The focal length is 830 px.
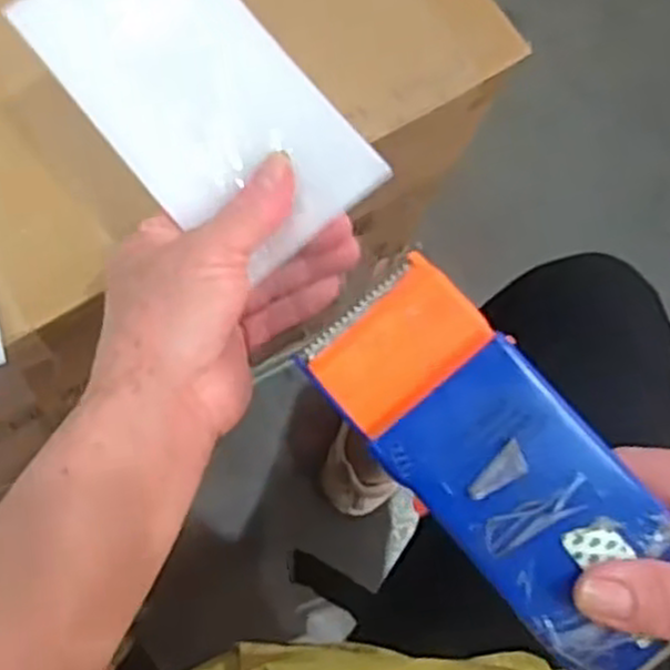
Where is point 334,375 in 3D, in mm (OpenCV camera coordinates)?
(-2, 13, 287)

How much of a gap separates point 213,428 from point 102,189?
14.8 cm

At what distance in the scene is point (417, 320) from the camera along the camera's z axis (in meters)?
0.288

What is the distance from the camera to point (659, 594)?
0.886 feet

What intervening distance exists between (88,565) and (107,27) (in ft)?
0.660

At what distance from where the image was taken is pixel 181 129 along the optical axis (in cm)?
31.4

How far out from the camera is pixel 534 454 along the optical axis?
0.282 meters

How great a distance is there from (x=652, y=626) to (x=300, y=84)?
8.66 inches

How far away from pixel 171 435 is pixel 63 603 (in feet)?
0.205

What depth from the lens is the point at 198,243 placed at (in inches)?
11.61

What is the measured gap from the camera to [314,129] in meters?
0.322

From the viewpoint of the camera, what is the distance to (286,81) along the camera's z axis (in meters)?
0.323

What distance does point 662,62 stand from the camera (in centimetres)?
111.6

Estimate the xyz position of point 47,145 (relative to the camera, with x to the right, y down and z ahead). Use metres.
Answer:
(-0.138, -0.090, 0.377)

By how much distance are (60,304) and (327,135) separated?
14.0 centimetres

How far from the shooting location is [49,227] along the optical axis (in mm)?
367

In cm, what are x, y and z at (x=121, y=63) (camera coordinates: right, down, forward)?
(-8.4, -10.7, 31.2)

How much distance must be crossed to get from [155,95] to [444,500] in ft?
0.597
